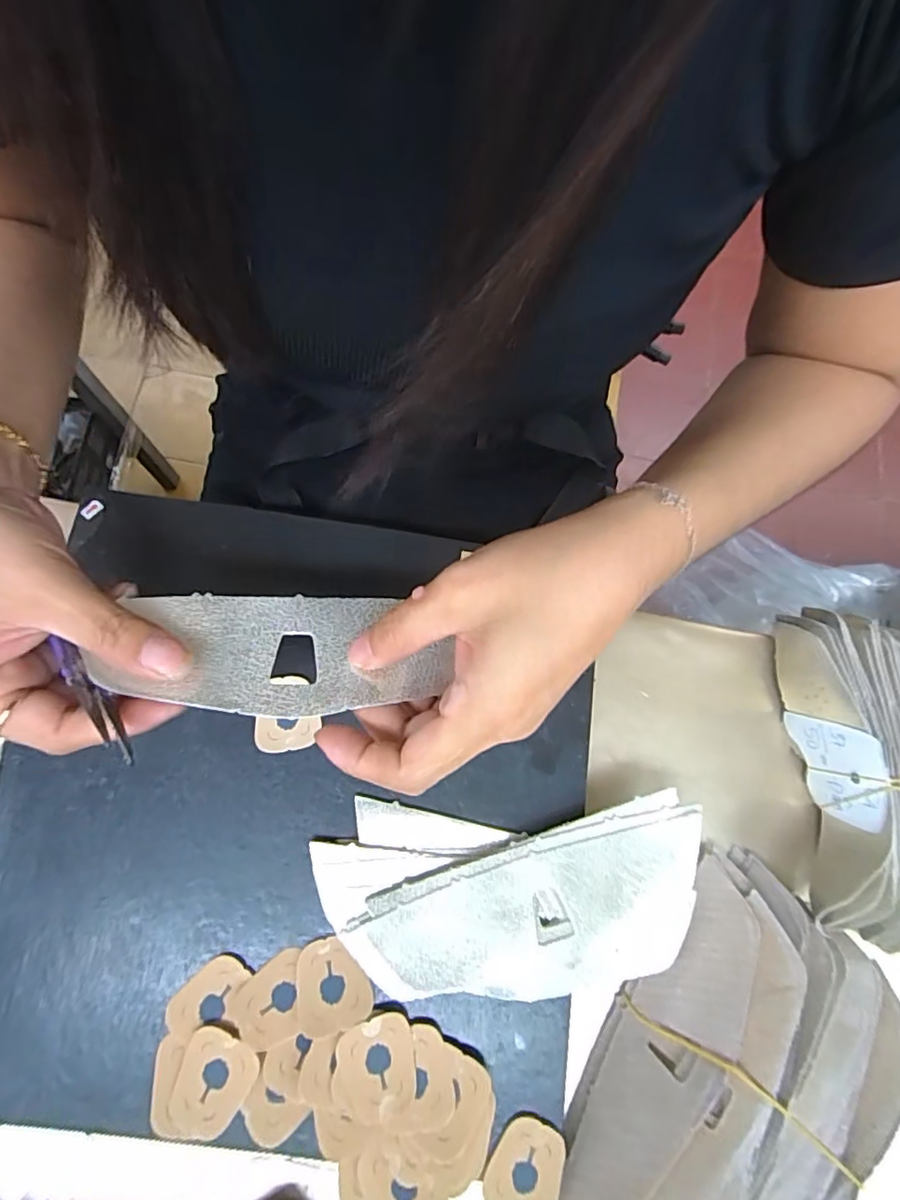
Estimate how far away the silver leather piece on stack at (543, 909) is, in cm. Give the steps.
Edge pixels: (344, 944), (702, 820)
Real span ≈ 18.1 cm
Span in pixels = √((702 − 344)² + (944 − 820)²) = 379 px
Focal length ≈ 570 px
Depth = focal length × real span / span in pixels = 570 × 18.1 / 379 = 27.2 cm
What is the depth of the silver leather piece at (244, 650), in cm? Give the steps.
Edge pixels: (81, 655), (453, 662)
Real span ≈ 15.1 cm
Span in pixels = √((453 − 81)² + (662 − 655)²) = 372 px
Depth = focal length × real span / span in pixels = 570 × 15.1 / 372 = 23.1 cm
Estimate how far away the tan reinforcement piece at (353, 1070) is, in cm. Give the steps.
Edge pixels: (382, 1012), (382, 1125)
Real span ≈ 5.1 cm
Span in pixels = 1125 − 1012 = 113 px
Depth = focal length × real span / span in pixels = 570 × 5.1 / 113 = 25.7 cm
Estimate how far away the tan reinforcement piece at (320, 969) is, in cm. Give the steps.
Edge pixels: (333, 937), (333, 1035)
Real span ≈ 4.6 cm
Span in pixels = 1035 − 937 = 98 px
Depth = focal length × real span / span in pixels = 570 × 4.6 / 98 = 26.8 cm
